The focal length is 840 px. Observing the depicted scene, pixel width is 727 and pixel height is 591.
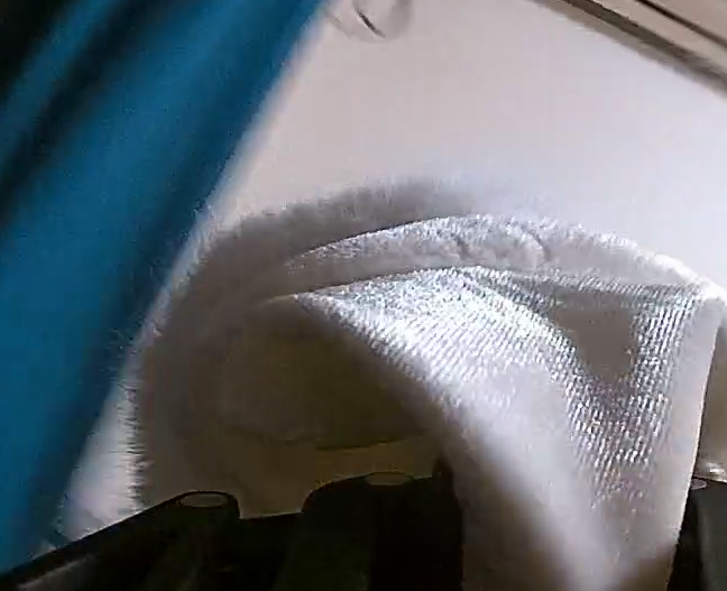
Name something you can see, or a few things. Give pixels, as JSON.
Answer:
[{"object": "teal curtain", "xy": [103, 43]}, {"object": "cream fleece garment", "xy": [531, 354]}]

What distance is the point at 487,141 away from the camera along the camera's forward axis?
1.333m

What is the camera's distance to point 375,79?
1.321 metres

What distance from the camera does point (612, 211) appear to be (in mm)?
1347

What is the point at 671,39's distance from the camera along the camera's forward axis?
1.417 meters

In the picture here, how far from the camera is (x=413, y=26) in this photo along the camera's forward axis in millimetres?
1344

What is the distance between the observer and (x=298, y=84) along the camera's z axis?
4.258ft

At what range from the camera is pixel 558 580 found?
89mm

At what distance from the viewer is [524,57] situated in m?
1.367
